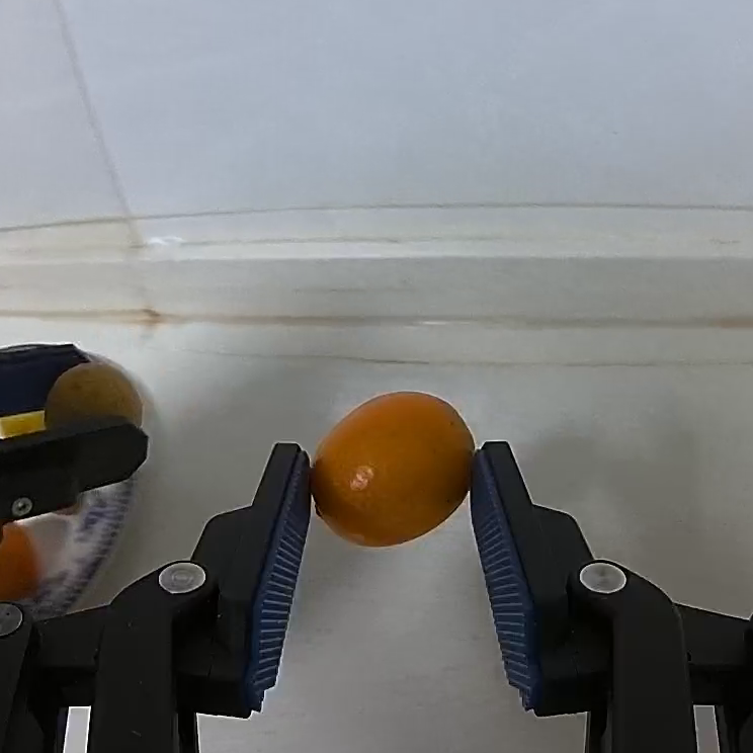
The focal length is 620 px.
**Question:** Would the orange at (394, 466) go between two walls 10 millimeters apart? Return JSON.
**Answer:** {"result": false}

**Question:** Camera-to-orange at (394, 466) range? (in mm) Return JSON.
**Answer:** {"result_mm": 115}

